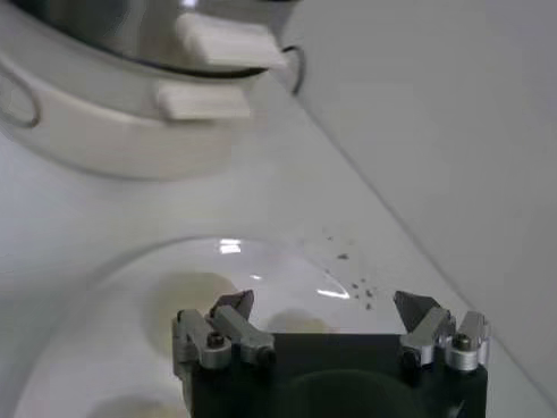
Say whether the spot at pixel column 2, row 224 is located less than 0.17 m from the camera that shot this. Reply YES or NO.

NO

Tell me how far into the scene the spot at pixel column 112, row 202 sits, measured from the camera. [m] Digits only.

0.367

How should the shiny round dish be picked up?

Gently by the rim, keeping it level.

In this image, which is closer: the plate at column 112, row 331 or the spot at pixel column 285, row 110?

plate at column 112, row 331

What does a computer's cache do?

It keeps frequently used data close at hand so it can be accessed faster.

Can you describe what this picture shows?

A gripper is held over a white surface with a clear, shiny round dish holding pale round pieces, beside a rounded white and metallic appliance or pot with handles.

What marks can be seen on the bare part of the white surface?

Small dark specks or crumbs.

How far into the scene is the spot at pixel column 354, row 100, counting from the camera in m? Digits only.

0.519

